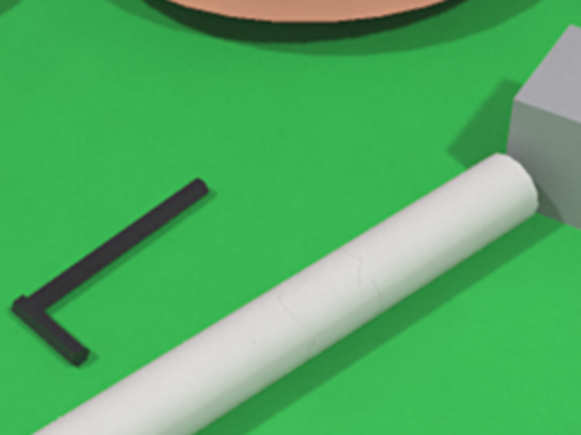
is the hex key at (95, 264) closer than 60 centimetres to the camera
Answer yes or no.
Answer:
yes
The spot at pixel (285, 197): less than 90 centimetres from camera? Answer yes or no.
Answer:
yes
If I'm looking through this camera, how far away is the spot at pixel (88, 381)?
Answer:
40.0 centimetres
